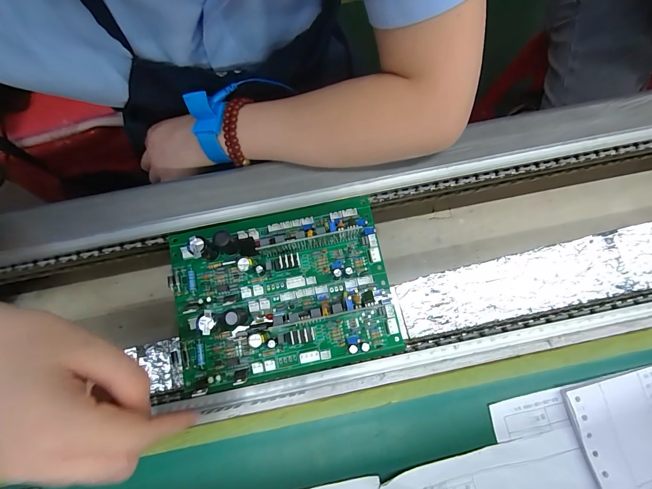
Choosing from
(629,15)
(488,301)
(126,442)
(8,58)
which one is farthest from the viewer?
(629,15)

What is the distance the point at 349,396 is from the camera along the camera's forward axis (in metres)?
0.246

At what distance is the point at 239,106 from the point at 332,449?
0.283 metres

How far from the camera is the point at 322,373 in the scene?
0.850ft

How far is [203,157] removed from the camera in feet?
0.978

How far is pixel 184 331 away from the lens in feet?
0.881

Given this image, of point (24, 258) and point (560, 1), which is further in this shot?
point (560, 1)

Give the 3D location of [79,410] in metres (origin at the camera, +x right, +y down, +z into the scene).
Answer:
(-0.113, 0.076, 0.150)

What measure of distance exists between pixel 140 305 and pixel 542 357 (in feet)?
1.303

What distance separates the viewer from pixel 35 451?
0.464 ft

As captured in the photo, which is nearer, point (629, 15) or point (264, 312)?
point (264, 312)

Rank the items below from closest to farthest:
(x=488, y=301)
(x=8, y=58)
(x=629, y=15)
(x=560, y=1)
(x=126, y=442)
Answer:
(x=126, y=442) < (x=8, y=58) < (x=488, y=301) < (x=629, y=15) < (x=560, y=1)

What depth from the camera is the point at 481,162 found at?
0.293m

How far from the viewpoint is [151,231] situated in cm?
28.8

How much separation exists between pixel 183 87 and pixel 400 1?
0.191m

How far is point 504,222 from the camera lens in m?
0.392

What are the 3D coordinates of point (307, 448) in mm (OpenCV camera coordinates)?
(-13, 151, 244)

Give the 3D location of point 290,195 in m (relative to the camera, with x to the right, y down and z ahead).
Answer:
(-0.031, -0.043, 0.289)

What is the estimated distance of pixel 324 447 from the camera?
24.4cm

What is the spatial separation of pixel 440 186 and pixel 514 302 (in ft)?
0.555

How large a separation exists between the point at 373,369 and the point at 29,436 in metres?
0.203

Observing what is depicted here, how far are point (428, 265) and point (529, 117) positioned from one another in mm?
178

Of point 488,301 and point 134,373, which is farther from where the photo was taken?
point 488,301
